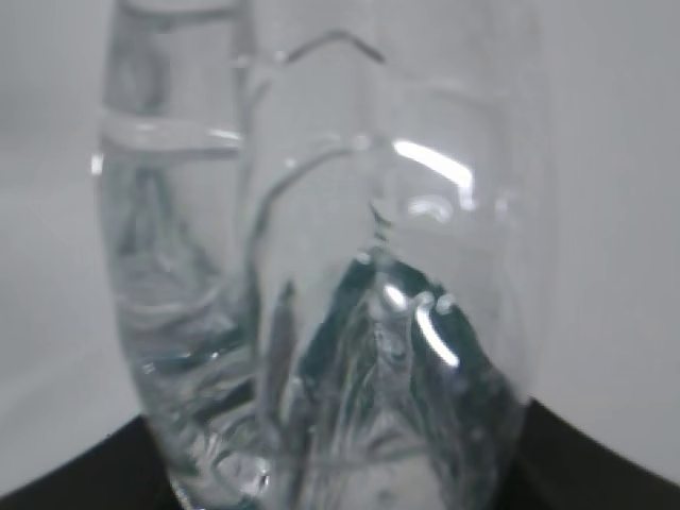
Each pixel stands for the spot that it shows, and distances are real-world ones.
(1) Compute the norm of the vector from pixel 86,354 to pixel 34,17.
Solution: 0.125 meters
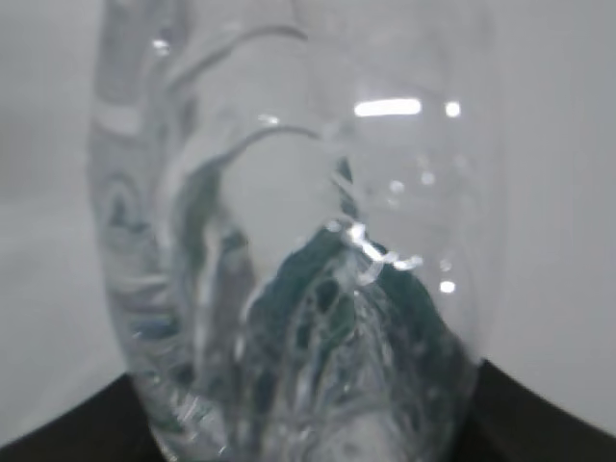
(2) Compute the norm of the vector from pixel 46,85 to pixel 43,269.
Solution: 0.071 meters
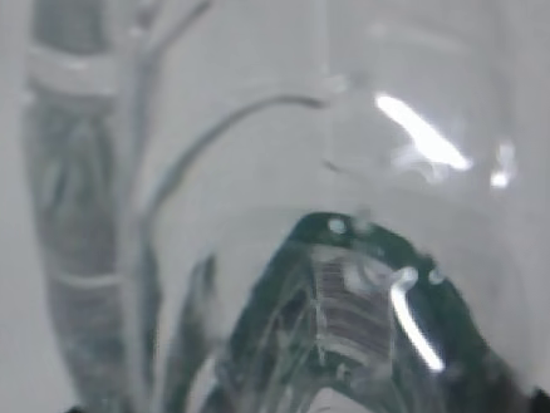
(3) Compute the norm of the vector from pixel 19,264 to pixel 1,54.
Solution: 0.072 meters
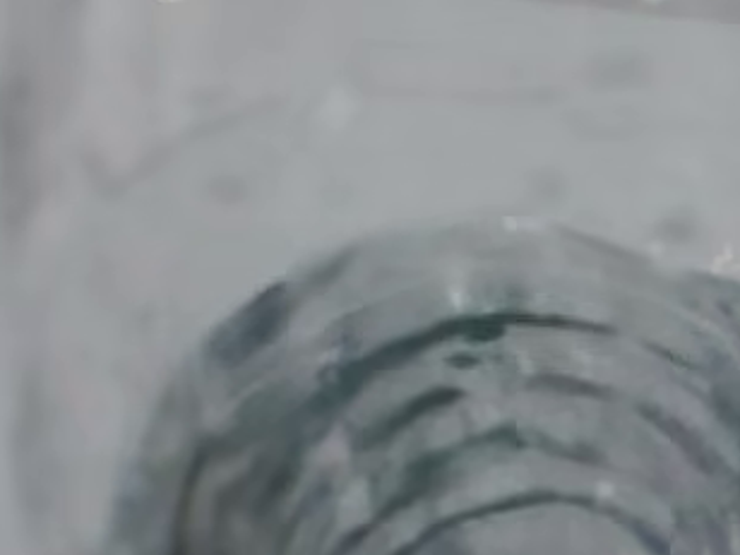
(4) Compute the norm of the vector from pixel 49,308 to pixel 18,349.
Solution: 0.014 meters
